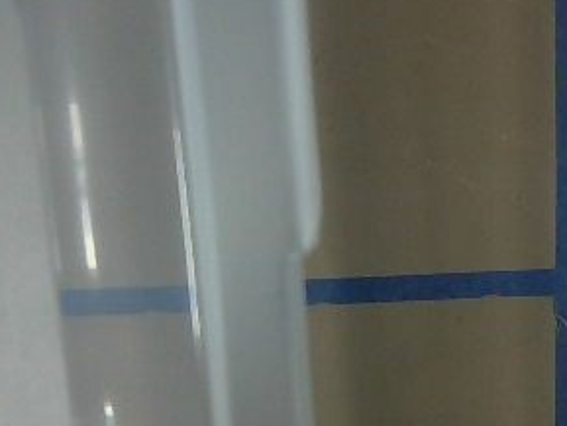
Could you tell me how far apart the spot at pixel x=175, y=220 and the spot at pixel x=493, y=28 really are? roughly 0.129 m
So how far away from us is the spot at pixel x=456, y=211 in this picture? roughly 0.320 m
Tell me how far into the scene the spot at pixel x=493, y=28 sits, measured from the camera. roughly 0.305 m
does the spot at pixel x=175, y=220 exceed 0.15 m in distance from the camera yes
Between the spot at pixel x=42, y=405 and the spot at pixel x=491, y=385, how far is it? roughly 0.165 m
